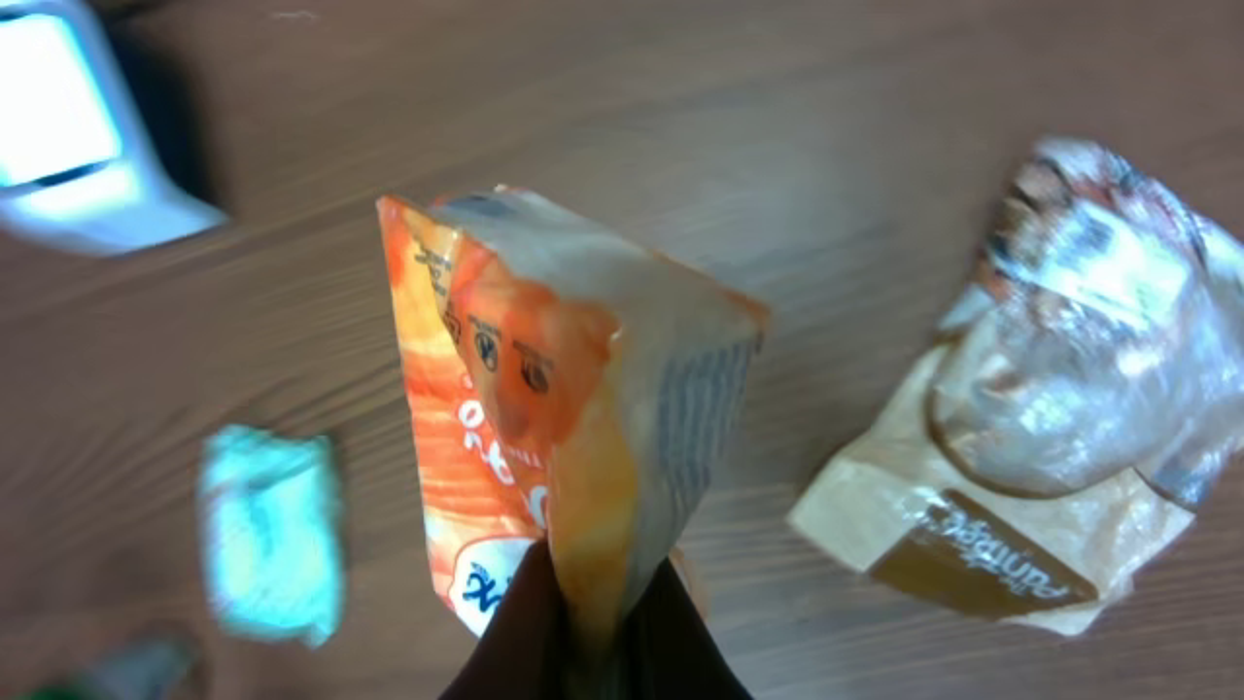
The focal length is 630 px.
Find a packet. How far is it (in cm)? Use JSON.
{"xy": [1021, 483], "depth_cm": 28.1}
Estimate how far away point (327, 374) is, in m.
0.393
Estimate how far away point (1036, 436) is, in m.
0.281
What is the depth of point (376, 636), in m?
0.392
